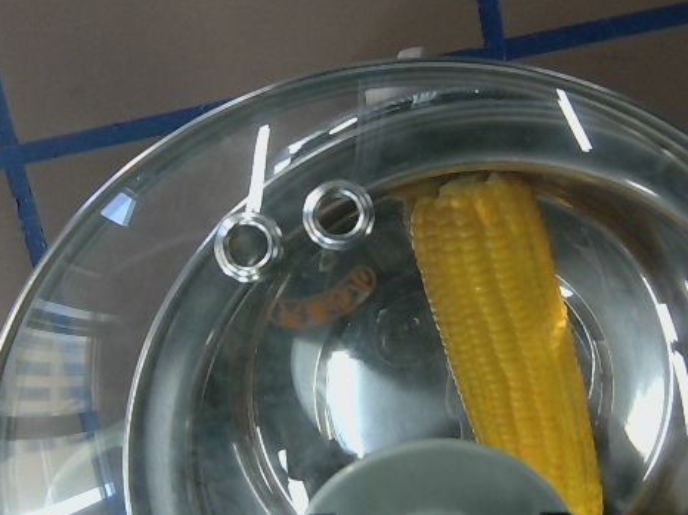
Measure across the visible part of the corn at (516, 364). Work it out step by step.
Real size ≈ 4.7 cm
Endpoints: (457, 381), (573, 349)
Apparent size = √((573 - 457)² + (381 - 349)²) = 120 px
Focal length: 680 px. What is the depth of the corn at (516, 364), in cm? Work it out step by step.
Depth = focal length × real size / apparent size = 680 × 4.7 / 120 = 26.6 cm
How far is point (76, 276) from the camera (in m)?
0.199
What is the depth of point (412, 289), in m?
0.294
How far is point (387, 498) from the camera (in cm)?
15.3
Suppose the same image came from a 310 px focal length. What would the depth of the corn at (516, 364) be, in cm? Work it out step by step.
Depth = focal length × real size / apparent size = 310 × 4.7 / 120 = 12.1 cm
